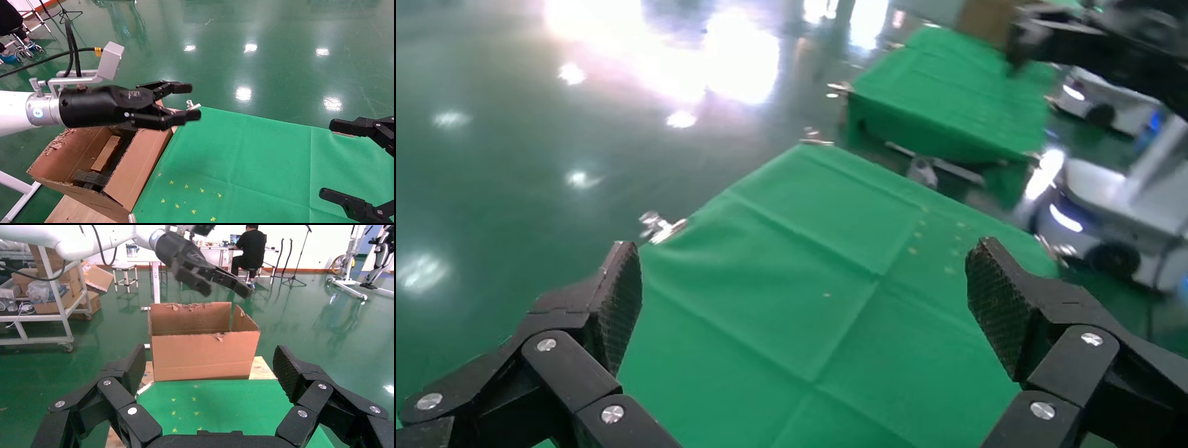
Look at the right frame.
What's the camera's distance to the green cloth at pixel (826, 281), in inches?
32.5 inches
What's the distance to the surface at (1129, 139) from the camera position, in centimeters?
408.9 centimeters
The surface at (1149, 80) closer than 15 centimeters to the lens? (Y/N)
N
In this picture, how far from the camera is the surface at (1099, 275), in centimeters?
232.7 centimeters
